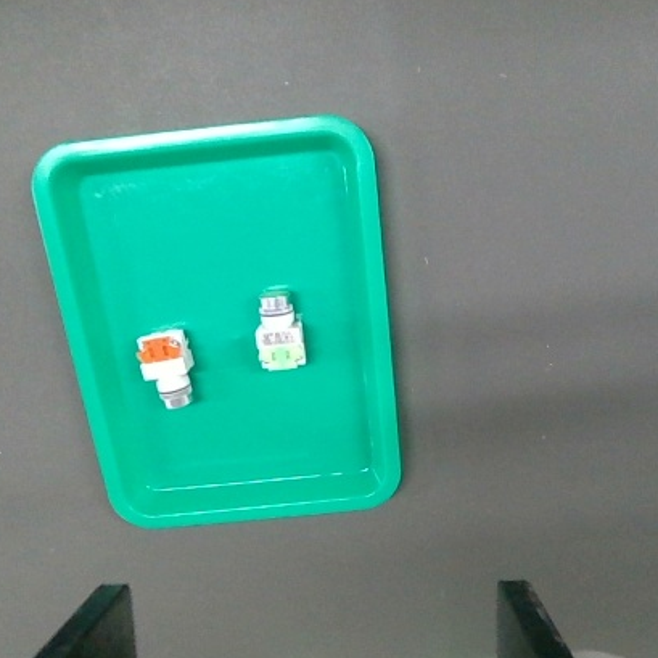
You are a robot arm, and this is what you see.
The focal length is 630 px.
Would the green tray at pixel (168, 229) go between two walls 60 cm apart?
Yes
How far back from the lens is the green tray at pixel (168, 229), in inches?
Approximately 20.1 in
